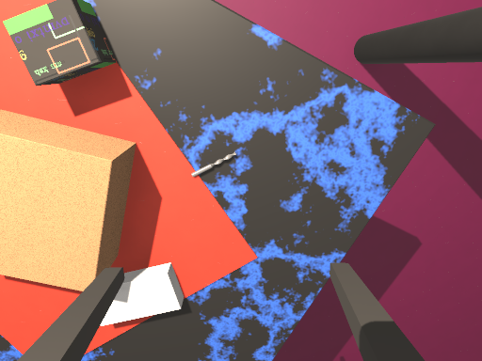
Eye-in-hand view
How close are the fingertips to the spot at [31, 203], distance-wise (mm)? Number only.
304
State whether the box located at [146, 294] appears left or right of the gripper.
left
Tell me how to nudge the arm so it's aiming right at the box located at [59, 41]. [mm] Number only. Count right and up as positive.
(-180, 112)
Need the left-right offset of the drill bit located at [212, 164] wrt the fingertips. [mm] Number only. Positive means right.
-33
